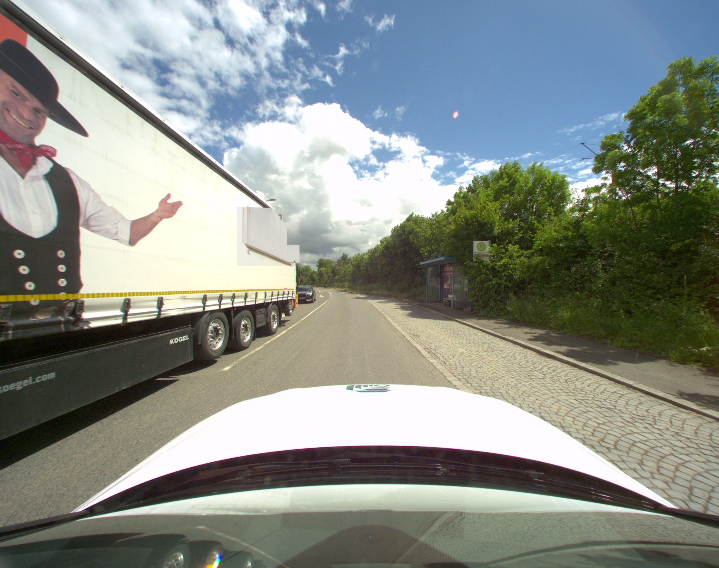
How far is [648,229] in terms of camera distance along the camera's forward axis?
8532 mm

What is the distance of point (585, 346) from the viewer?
6.30 m

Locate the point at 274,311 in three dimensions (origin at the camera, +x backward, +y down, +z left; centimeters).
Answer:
(-848, 91, 285)

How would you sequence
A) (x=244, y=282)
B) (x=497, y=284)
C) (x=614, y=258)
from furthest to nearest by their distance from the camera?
(x=497, y=284) → (x=614, y=258) → (x=244, y=282)

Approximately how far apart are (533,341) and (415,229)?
17.4m

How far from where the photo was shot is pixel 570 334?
303 inches

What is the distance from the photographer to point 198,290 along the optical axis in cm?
466

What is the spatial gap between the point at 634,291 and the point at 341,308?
13.1 meters

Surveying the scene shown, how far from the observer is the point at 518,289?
11900 mm

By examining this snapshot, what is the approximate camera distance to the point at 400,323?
1026cm

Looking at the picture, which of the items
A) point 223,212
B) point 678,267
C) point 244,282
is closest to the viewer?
point 223,212

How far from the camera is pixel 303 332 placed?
8894mm

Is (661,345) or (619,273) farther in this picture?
(619,273)

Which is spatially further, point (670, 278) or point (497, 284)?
point (497, 284)

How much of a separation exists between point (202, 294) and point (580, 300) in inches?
414

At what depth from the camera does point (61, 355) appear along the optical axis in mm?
3011

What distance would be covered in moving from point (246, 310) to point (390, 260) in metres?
24.3

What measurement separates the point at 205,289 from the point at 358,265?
5030cm

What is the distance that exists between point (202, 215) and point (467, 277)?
11.5m

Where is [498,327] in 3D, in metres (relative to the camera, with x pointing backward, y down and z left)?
(-8.88, 1.47, -4.42)

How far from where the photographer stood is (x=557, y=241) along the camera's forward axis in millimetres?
10064

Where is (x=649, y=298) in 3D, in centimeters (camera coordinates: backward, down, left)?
(-715, 42, -757)
